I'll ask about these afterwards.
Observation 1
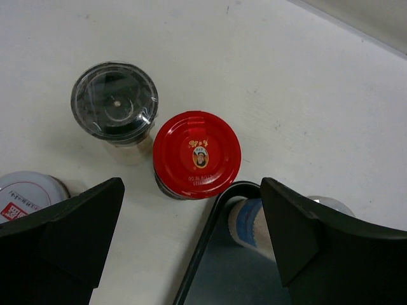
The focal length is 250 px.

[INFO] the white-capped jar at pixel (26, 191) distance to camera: 0.192 metres
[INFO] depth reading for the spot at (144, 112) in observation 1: 0.183 metres
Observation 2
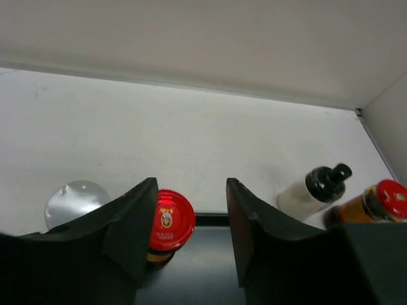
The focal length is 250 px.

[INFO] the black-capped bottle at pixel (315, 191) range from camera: 0.385 metres
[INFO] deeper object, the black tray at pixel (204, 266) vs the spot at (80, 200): the black tray at pixel (204, 266)
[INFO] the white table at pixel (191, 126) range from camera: 0.519 metres
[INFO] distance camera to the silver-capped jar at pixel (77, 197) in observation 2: 0.235 metres
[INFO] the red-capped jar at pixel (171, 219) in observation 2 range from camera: 0.263 metres
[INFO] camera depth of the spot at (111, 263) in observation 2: 0.076 metres
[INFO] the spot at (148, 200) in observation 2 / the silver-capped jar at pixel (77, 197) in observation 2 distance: 0.142 metres
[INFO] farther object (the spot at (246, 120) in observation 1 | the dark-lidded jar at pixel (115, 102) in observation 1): the spot at (246, 120) in observation 1
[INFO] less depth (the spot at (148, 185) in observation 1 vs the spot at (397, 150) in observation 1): the spot at (148, 185) in observation 1
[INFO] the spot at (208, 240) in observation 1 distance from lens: 0.301 metres
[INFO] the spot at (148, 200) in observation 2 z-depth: 0.127 metres
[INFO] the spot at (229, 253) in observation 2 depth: 0.397 metres
